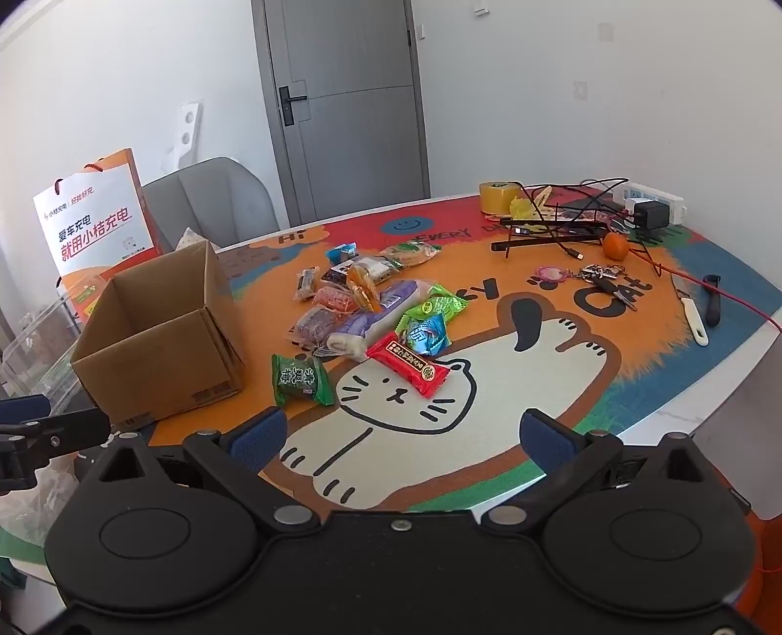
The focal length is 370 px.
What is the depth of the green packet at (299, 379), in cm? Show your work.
True span ~ 5.0 cm
Opposite edges: (271, 381), (328, 379)
Apparent span = sqrt((328 - 271)**2 + (381 - 379)**2) = 57 px
Depth = focal length * true span / apparent span = 370 * 5.0 / 57 = 32.5 cm
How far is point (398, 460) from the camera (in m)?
0.255
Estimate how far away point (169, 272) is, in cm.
40.8
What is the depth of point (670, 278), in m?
0.415
